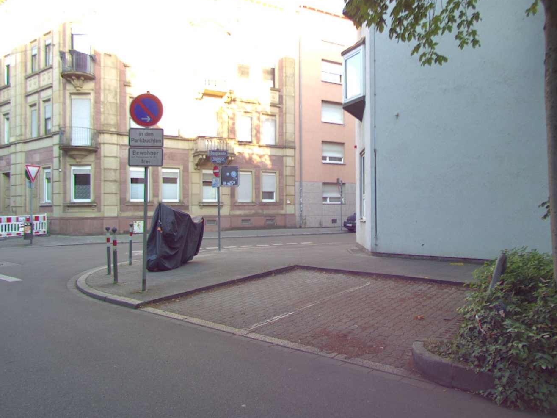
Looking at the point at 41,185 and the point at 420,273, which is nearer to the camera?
the point at 420,273

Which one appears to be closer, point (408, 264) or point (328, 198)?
point (408, 264)

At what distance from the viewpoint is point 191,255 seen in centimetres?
1079

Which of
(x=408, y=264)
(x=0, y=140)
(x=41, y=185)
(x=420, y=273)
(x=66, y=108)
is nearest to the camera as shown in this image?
(x=420, y=273)

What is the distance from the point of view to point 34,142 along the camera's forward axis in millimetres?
23703

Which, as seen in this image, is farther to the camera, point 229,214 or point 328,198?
point 328,198

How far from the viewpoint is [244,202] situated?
25.7 meters

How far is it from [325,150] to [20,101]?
18.6 m

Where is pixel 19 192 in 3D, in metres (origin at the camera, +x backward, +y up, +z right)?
(-24.47, 0.94, -14.79)

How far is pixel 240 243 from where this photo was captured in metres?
18.6

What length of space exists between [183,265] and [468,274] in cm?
653

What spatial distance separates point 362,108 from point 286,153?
1478 cm

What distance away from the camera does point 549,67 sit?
12.3 feet

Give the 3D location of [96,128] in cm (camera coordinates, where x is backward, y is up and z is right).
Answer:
(-2154, 396, -919)

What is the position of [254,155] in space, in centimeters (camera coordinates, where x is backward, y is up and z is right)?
(-2591, 320, -144)

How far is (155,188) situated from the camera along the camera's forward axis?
904 inches

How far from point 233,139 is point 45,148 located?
10124mm

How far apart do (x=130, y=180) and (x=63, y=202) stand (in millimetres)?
3383

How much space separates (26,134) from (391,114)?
2197 centimetres

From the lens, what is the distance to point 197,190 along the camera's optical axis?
23.9 meters

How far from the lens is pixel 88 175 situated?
21615 mm

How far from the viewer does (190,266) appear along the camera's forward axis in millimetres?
10401

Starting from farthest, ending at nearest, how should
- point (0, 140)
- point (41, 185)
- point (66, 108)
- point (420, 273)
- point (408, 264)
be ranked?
point (0, 140) > point (41, 185) > point (66, 108) > point (408, 264) > point (420, 273)
